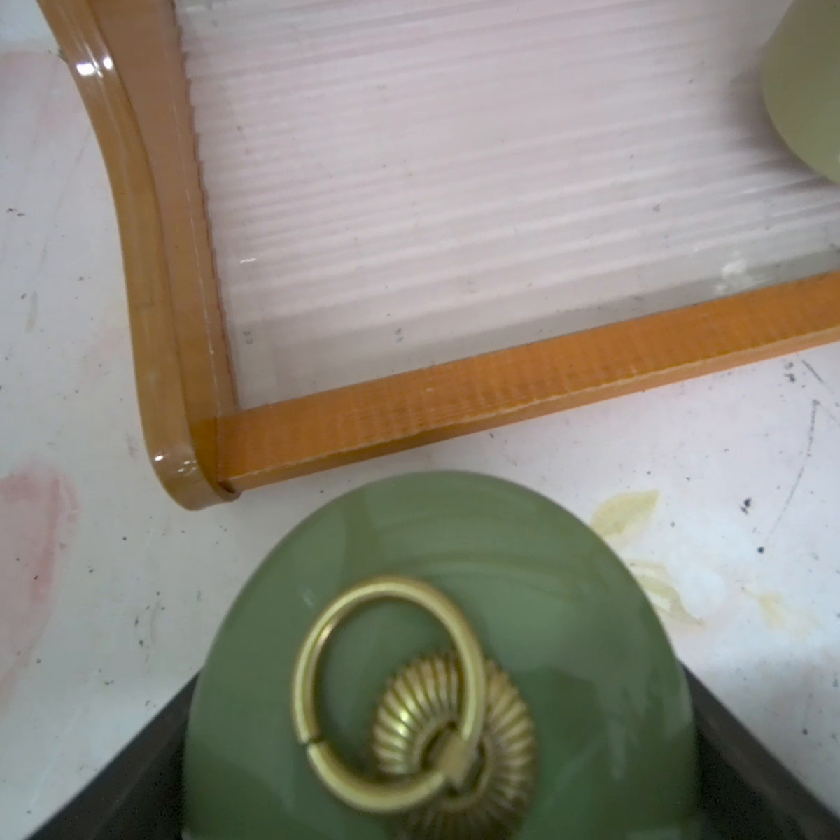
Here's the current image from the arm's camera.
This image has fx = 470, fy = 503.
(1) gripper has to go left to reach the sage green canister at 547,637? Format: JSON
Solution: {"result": false}
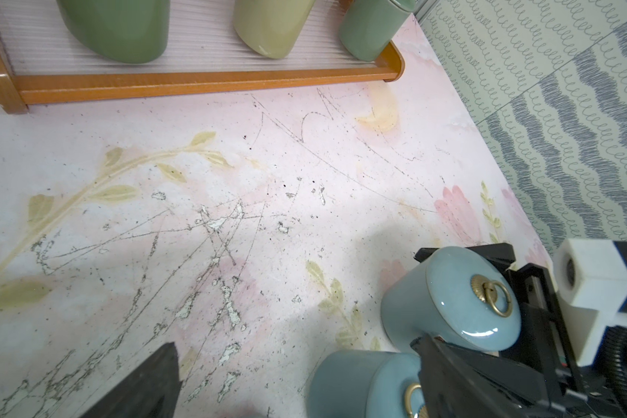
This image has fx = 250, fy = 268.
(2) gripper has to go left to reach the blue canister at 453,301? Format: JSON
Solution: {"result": false}
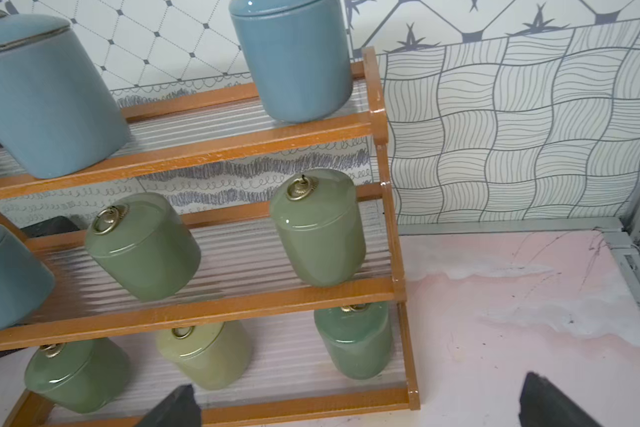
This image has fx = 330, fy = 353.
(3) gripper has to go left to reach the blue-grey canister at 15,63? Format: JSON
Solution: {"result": true}
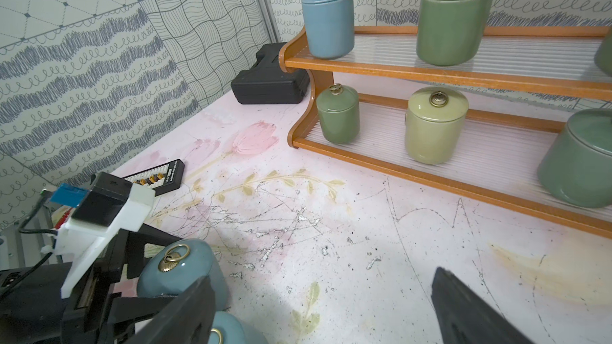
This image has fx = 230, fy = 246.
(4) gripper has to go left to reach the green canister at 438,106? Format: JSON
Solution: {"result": false}
